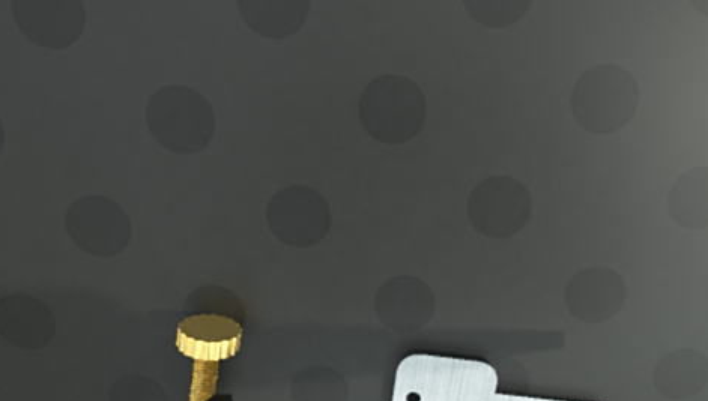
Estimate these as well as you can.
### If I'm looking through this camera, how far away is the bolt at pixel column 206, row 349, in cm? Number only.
14.2

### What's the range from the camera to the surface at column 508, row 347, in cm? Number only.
15.0

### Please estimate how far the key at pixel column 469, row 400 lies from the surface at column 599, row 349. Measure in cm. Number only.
3.6

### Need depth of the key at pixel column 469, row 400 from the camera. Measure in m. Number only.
0.151

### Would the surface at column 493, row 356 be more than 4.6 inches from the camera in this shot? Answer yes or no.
Yes.

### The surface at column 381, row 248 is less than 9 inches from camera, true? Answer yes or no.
Yes.

